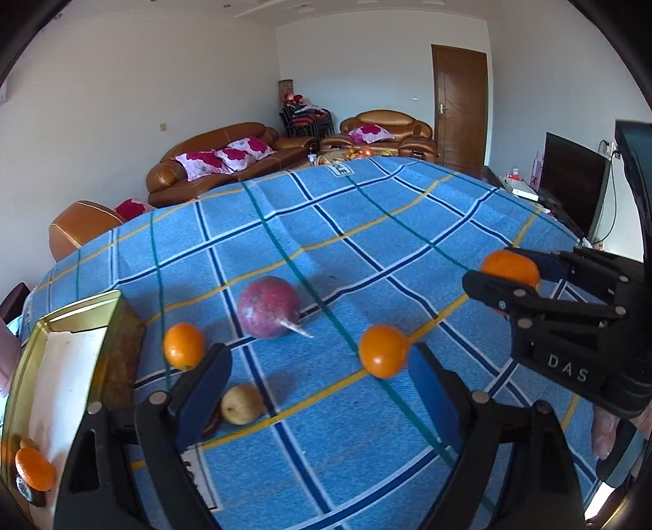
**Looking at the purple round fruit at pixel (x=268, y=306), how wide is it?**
5.0 centimeters, roughly.

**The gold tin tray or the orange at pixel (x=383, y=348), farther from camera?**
I think the gold tin tray.

